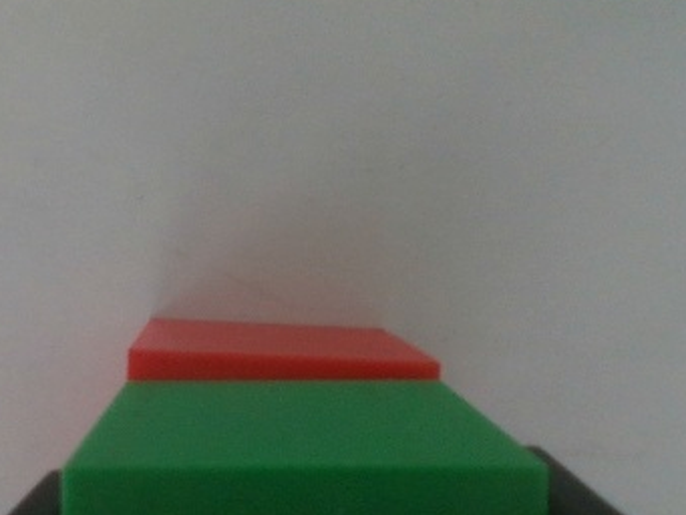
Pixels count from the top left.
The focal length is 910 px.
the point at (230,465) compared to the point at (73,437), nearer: the point at (230,465)
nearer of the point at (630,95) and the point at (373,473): the point at (373,473)
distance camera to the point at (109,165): 182 millimetres
